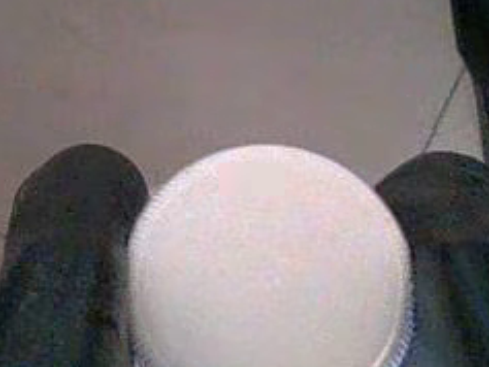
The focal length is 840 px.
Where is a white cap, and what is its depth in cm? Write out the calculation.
Position in the image: (271, 256)
Opposite edges: (131, 299), (409, 299)
Size in the image = 409 - 131 = 278 px
Physical size ≈ 2.6 cm
Depth = focal length × physical size / size in the image = 840 × 2.6 / 278 = 7.9 cm
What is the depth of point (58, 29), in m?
0.63
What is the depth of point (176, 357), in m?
0.08
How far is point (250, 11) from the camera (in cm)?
60.4
